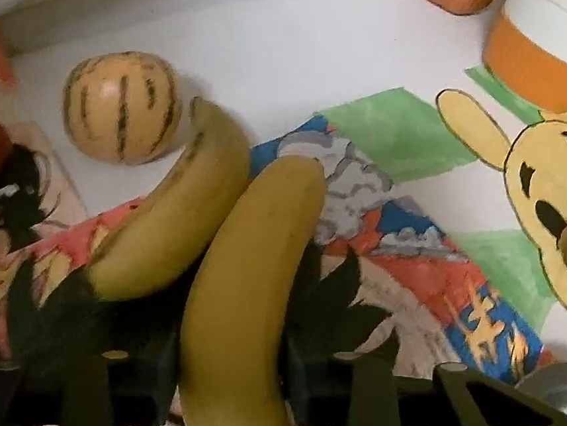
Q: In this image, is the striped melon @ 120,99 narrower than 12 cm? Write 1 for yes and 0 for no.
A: 1
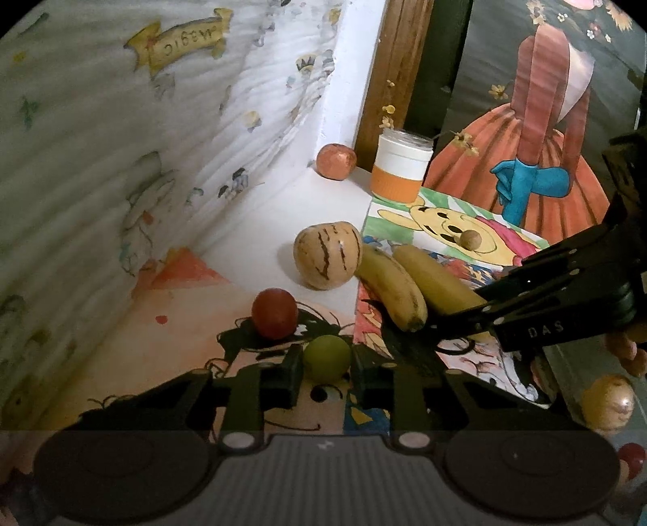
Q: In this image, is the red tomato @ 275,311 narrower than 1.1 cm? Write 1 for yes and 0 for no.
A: 0
